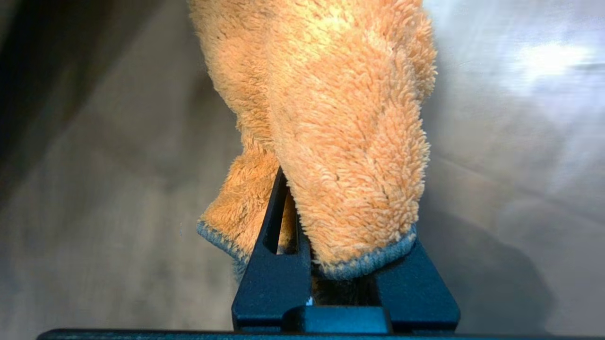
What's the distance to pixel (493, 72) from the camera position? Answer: 0.149 m
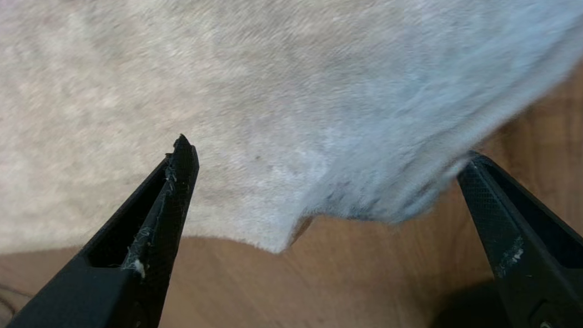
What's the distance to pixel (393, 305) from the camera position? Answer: 0.581 m
